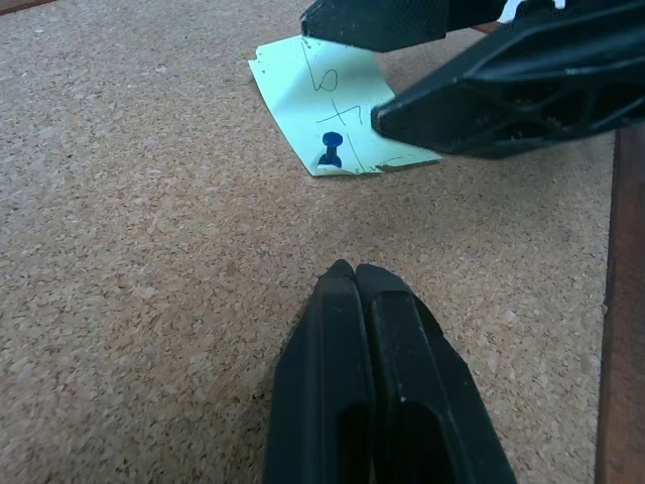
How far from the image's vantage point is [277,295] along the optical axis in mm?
102

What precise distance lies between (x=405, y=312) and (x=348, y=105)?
0.356 ft

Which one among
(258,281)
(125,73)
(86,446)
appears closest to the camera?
(86,446)

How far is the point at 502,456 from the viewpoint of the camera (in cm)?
5.5

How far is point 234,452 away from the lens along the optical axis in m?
0.078

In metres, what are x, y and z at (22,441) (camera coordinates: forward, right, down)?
(0.075, -0.057, 0.037)

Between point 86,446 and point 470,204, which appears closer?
point 86,446

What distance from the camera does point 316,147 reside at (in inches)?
5.53

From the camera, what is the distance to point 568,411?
0.304 feet

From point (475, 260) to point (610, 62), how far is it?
63mm

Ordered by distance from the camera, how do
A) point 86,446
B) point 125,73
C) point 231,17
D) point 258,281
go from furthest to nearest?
point 231,17 > point 125,73 > point 258,281 > point 86,446

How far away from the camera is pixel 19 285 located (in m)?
0.094

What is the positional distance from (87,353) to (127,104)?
9.6 cm

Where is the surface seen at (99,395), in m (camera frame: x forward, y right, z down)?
(0.081, -0.046, 0.031)

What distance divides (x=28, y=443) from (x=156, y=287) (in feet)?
0.127

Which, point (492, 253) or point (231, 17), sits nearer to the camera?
point (492, 253)

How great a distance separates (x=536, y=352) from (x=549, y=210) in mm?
60

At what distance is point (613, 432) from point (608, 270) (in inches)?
2.10

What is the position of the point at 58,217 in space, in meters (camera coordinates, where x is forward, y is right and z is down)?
(0.108, -0.072, -0.008)

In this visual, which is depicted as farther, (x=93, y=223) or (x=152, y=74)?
(x=152, y=74)

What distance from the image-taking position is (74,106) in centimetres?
13.8

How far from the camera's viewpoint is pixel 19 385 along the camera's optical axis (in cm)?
8.0

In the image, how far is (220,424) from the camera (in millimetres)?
81
